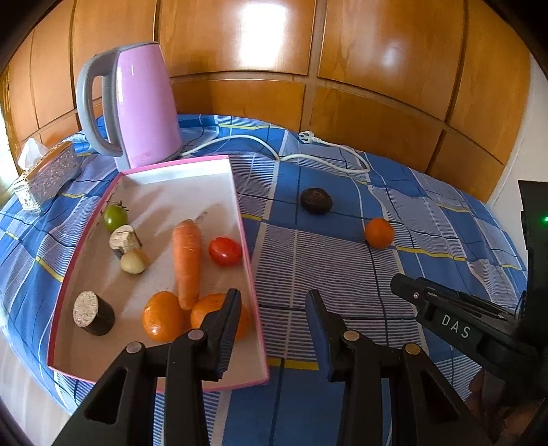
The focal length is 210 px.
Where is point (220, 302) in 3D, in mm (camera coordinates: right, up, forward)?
(-35, -42, 135)

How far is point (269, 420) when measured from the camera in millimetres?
105

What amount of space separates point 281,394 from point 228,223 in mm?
178

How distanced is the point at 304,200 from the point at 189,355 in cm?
23.4

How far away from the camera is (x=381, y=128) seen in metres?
0.412

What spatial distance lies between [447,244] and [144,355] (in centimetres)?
39.7

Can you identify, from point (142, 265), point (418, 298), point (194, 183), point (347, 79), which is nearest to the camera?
point (418, 298)

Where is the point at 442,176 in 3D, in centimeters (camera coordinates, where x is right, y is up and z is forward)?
(51.5, 18.9, 45.9)

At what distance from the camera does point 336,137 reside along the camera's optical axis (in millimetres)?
451

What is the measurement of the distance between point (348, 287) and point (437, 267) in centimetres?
15.6

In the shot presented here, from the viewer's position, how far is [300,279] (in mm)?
194

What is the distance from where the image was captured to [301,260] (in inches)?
8.35

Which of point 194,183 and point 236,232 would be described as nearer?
point 236,232

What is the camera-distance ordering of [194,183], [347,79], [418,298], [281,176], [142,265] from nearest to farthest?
1. [418,298]
2. [142,265]
3. [194,183]
4. [281,176]
5. [347,79]

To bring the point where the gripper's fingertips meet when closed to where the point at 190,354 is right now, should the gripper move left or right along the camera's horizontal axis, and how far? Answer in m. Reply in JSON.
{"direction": "left", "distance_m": 0.029}

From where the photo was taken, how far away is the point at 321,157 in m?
0.369

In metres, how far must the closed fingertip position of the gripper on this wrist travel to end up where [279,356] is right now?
0.055

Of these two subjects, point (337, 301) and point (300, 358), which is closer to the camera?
point (300, 358)

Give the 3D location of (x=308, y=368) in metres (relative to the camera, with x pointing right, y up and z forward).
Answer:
(0.027, -0.097, 0.135)

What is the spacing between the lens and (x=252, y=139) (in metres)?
0.420

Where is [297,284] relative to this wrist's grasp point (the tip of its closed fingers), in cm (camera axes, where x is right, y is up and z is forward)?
(2.4, -0.7, 5.9)

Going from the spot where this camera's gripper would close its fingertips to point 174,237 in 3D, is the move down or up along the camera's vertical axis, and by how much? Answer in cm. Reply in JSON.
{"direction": "up", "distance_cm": 3.6}

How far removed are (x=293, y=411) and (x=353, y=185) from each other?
313 millimetres

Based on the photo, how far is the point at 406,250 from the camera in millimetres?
241

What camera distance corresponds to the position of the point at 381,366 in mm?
60

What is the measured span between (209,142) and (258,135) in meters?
0.118

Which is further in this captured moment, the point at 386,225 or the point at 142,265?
the point at 386,225
